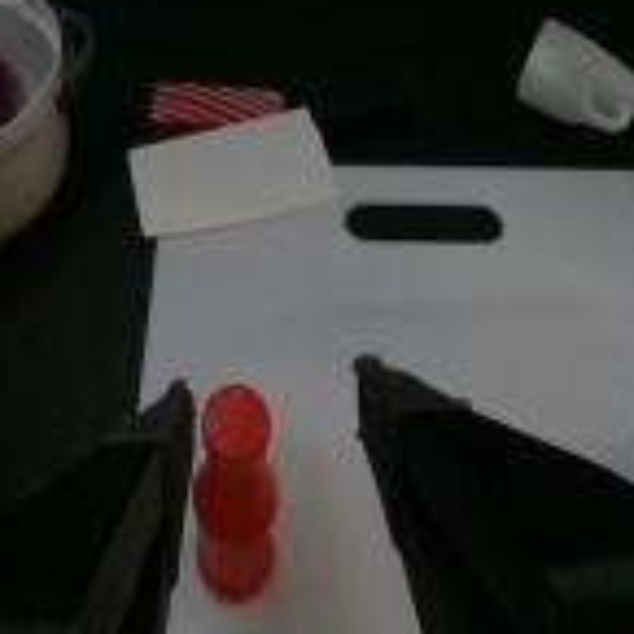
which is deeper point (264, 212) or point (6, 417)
point (264, 212)
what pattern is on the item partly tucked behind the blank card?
It has red and white diagonal stripes.
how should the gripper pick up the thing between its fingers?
Close the fingers gently around its narrow middle and lift straight up.
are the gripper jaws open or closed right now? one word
Open
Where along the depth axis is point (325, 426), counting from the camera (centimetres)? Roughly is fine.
approx. 29 cm
